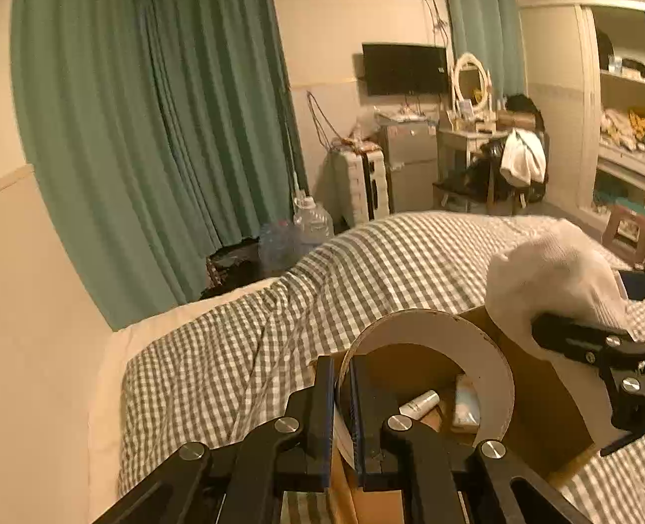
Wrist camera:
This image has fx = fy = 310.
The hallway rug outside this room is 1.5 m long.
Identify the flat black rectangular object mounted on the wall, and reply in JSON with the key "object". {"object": "TV"}
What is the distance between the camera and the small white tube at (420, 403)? Roughly 0.30 m from the viewpoint.
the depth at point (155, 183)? Depth: 1.49 m.
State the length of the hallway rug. 1.5 m
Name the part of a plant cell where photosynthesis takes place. The chloroplast
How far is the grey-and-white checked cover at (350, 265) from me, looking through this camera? Approximately 0.54 m.
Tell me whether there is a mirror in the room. Yes, there is an oval mirror in the room.
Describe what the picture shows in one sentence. A black gripper holds a ring over an open cardboard box on a checked bed, in a bedroom with green curtains, a suitcase and a wall-mounted TV.
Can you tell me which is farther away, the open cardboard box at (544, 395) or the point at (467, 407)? The point at (467, 407).
